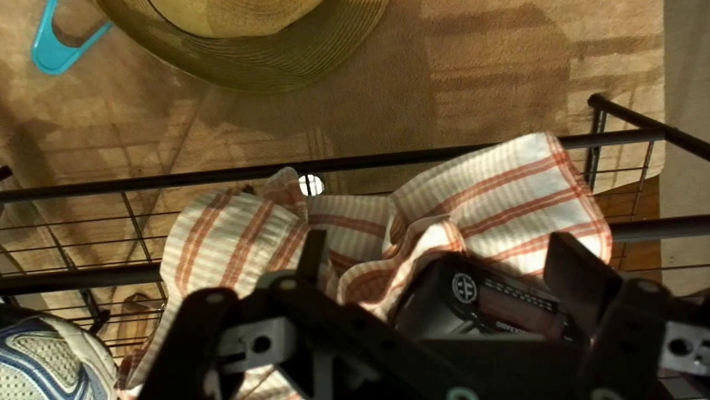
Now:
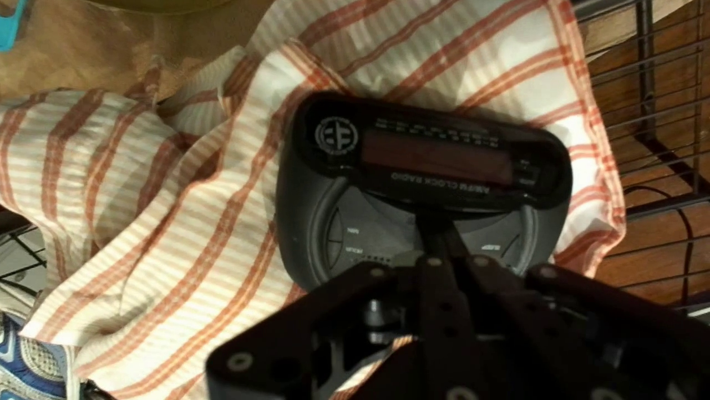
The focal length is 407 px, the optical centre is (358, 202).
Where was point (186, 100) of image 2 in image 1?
[316, 215]
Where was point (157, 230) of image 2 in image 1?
hidden
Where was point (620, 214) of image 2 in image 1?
hidden
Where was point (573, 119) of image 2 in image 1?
hidden
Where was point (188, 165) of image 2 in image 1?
[344, 282]
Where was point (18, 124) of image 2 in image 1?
[212, 221]
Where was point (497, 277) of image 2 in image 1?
on the gripper
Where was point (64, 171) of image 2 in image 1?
[246, 268]
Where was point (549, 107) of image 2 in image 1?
hidden
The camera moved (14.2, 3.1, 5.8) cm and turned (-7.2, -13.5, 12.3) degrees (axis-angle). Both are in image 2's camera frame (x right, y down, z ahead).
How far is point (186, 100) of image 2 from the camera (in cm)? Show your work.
Same point in image 1: (316, 215)
Lens distortion: small
Corrected for the turn = (316, 215) rotated by (7.2, 13.5, -12.3) degrees = (410, 162)
Parallax in x = 410 - 186 = 224 px
Pixels from centre = 410 - 358 = 52 px
Depth = (focal length * move right - pixels from centre * move ahead) / parallax = (407 * 14.2 - 52 * 5.8) / 224 = (5779.4 - 301.6) / 224 = 5477.8 / 224 = 24.5 cm
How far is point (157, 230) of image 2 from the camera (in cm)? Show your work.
Same point in image 1: hidden, so can't triangulate
Depth by eye ~ 18.3 cm
